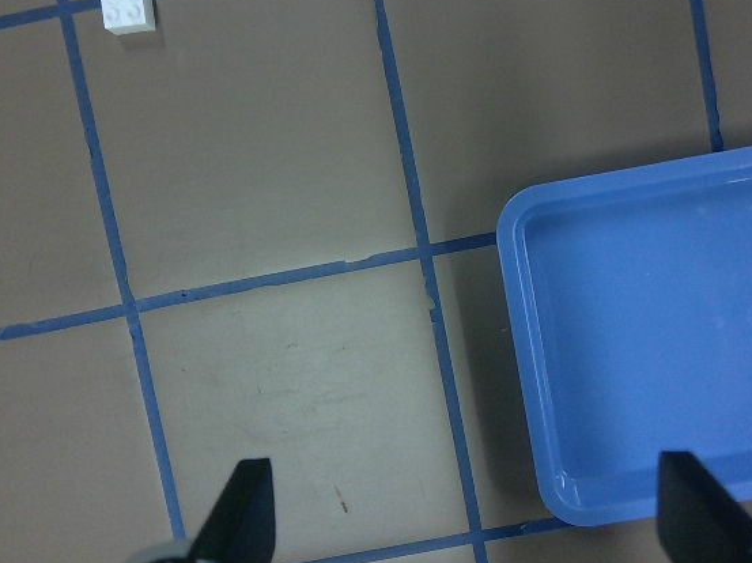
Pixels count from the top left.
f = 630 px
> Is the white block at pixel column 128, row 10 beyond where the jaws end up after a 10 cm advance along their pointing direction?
yes
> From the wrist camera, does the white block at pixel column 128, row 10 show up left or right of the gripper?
left
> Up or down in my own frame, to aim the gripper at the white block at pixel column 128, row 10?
up
